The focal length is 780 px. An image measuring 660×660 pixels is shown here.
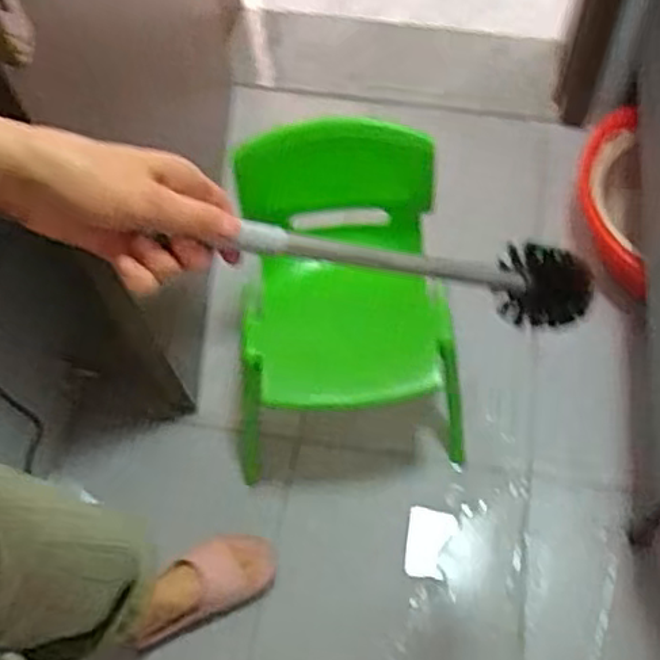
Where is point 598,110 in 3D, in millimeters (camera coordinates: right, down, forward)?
(576, -470, 1555)

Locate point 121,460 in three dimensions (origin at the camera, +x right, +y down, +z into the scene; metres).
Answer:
(-0.339, 0.202, 1.396)

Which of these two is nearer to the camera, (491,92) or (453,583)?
(453,583)

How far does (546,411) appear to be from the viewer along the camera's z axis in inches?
53.95

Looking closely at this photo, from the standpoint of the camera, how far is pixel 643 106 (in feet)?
4.690

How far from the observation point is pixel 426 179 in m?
1.075

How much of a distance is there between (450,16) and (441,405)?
3.485ft

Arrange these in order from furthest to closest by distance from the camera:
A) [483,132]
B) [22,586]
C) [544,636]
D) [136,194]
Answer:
[483,132]
[544,636]
[22,586]
[136,194]

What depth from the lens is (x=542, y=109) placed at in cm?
162.4

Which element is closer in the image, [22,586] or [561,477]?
[22,586]

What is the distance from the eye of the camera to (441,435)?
4.484ft

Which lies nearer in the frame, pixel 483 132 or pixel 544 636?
pixel 544 636

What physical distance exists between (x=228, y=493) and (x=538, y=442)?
1.753 ft

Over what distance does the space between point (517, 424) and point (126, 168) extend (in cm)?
108.1

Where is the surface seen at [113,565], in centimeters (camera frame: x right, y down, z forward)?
(-20.6, 22.0, 83.7)

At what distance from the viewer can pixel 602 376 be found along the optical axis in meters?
1.340

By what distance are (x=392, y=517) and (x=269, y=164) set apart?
2.075 ft

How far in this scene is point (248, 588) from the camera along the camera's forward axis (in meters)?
1.293

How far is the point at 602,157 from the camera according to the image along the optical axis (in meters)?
1.526

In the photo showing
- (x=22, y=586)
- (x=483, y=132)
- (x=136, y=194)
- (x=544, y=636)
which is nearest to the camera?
(x=136, y=194)

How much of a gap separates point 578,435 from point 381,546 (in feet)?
1.238

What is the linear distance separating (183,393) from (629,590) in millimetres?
784

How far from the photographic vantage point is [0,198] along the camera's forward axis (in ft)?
1.412
